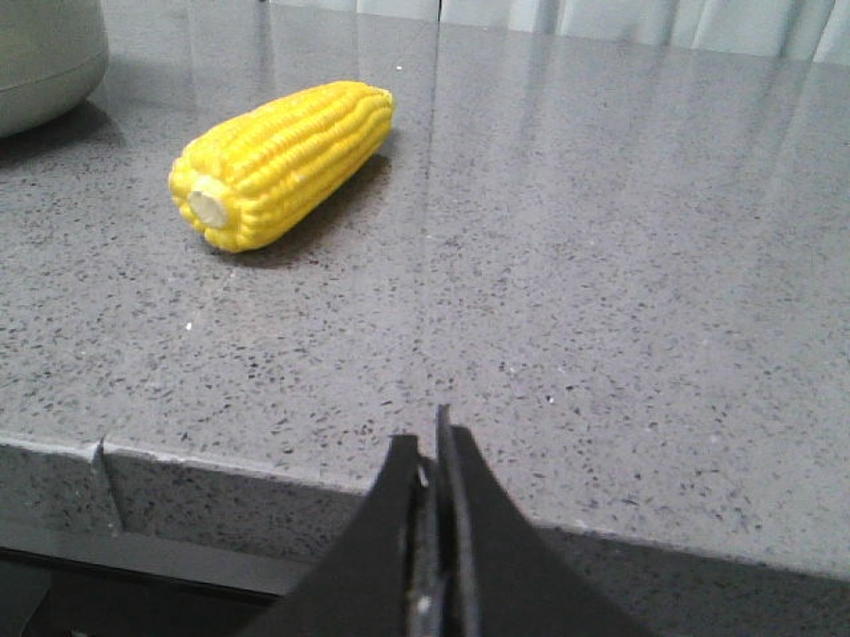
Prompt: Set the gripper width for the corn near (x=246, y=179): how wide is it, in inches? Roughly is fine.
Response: 2 in wide.

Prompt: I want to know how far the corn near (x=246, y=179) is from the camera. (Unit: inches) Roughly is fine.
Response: 10 in or so.

